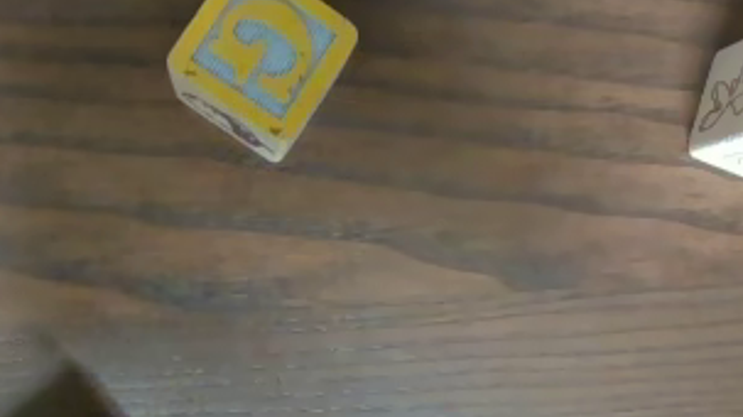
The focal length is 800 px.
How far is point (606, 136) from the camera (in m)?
0.21
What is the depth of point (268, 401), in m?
0.20
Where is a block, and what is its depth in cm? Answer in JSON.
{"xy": [263, 47], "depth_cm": 16.7}
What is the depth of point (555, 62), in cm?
20.9
